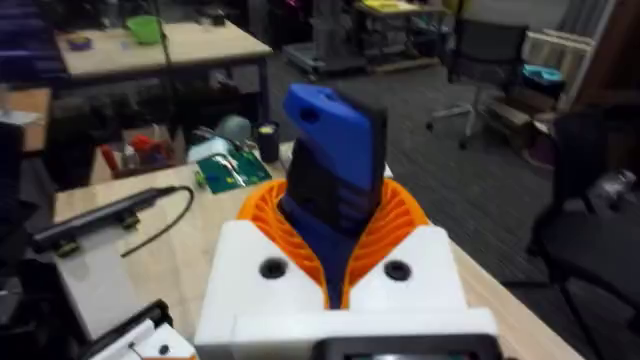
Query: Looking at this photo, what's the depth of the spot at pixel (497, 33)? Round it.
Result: The spot at pixel (497, 33) sits about 2.52 m away.
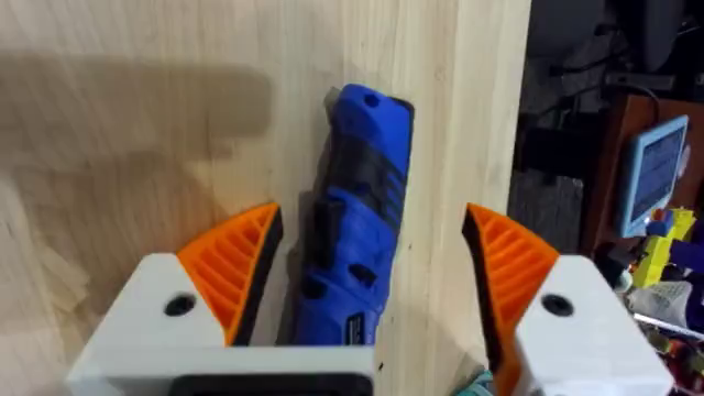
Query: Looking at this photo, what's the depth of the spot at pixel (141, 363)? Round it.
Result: The spot at pixel (141, 363) sits about 0.11 m away.
